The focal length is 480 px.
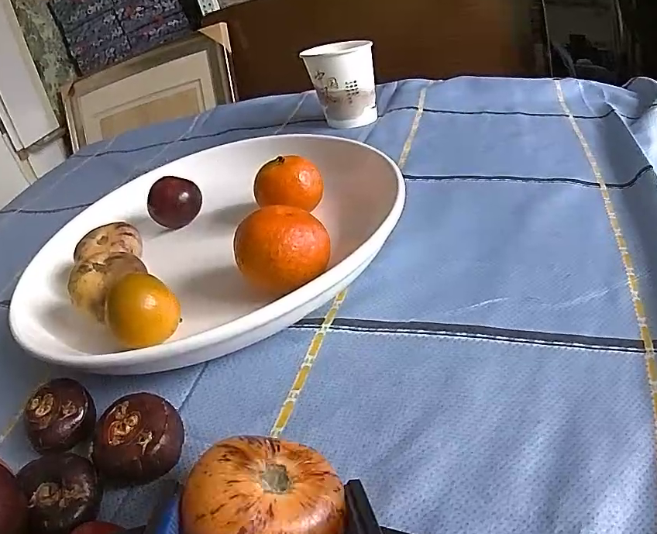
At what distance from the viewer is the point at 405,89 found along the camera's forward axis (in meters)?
0.53

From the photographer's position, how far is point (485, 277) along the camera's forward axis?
243mm

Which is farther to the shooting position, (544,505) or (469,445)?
(469,445)

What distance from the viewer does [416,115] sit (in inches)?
18.52

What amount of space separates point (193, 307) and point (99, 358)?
2.97 inches

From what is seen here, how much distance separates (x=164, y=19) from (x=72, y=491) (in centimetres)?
157.4

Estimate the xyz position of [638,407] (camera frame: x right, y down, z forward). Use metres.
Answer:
(0.129, 0.048, 0.160)

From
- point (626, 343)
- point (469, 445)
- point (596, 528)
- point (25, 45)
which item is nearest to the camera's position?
point (596, 528)

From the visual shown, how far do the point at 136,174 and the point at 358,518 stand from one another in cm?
50.3

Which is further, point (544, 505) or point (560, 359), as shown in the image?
point (560, 359)

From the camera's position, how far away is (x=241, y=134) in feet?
1.77

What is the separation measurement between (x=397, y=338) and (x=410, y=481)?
0.245 feet

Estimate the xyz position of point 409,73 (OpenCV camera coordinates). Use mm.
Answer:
(228, -533, 1215)

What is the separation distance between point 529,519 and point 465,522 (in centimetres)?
2.3

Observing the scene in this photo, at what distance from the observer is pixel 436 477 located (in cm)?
15.5

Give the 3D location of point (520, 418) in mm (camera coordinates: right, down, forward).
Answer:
(76, 55, 169)

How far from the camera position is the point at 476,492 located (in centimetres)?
14.7

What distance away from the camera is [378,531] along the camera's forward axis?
8.9 centimetres

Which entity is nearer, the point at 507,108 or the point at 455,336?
the point at 455,336

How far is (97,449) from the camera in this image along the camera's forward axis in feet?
0.55

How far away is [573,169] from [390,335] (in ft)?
0.75

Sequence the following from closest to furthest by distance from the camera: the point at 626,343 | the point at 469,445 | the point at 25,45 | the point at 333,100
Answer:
the point at 469,445, the point at 626,343, the point at 333,100, the point at 25,45

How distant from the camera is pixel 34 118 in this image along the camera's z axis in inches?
54.87
